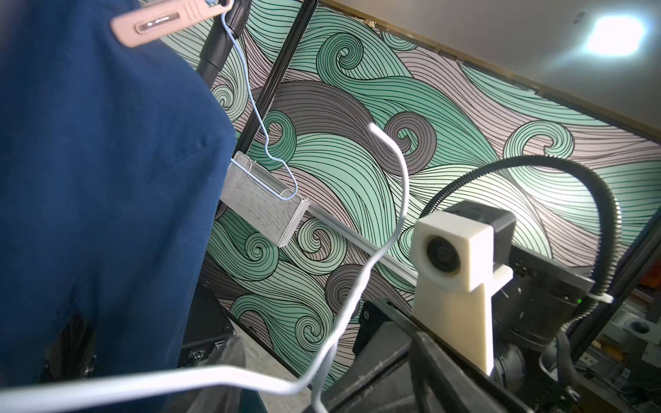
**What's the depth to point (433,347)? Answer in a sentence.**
Point (433,347) lies at roughly 8.1 cm from the camera.

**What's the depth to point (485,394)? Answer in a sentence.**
Point (485,394) lies at roughly 11.9 cm from the camera.

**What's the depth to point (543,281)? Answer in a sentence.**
Point (543,281) lies at roughly 16.3 cm from the camera.

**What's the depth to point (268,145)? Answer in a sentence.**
Point (268,145) lies at roughly 78.8 cm from the camera.

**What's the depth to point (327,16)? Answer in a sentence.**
Point (327,16) lies at roughly 74.1 cm from the camera.

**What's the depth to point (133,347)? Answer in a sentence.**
Point (133,347) lies at roughly 18.7 cm from the camera.

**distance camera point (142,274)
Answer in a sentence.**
Point (142,274) is at a depth of 18.7 cm.

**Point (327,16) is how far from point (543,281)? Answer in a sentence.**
A string stretched from point (543,281) to point (327,16) would measure 86.8 cm.

